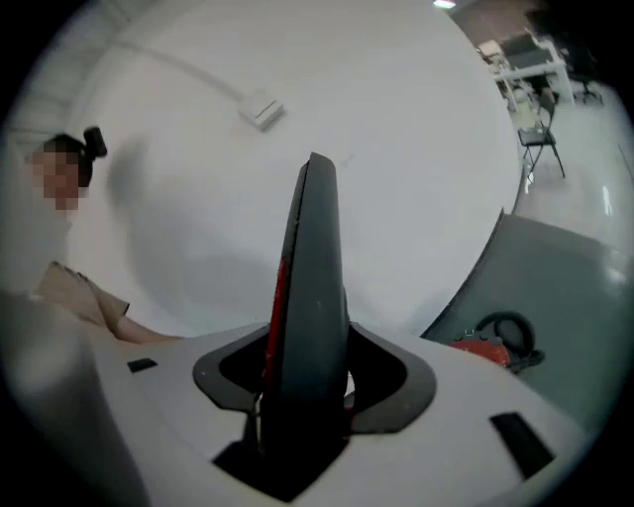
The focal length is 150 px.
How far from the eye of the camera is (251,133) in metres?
0.305

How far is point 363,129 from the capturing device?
36.1 cm

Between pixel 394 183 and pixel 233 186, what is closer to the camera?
pixel 233 186

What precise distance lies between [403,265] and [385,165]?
385mm

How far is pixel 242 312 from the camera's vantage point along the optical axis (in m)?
0.451

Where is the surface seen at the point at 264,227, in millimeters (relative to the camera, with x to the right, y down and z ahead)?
(-144, -64, 390)

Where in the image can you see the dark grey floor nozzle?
(308,288)

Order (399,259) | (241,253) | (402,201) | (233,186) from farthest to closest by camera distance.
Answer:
1. (399,259)
2. (402,201)
3. (241,253)
4. (233,186)

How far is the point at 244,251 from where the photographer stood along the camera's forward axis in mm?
396

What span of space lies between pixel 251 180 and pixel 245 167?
1.46 inches

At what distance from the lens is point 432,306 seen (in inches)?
29.09

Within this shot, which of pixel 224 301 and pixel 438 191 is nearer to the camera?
pixel 224 301

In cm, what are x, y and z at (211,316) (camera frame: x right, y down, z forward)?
(-36.3, 22.5, 42.9)

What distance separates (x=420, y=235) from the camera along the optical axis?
0.534m

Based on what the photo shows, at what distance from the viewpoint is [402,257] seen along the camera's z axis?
0.542 m

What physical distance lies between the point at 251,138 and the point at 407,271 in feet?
2.356

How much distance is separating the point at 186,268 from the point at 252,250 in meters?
0.220

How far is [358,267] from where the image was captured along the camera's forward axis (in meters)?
0.501
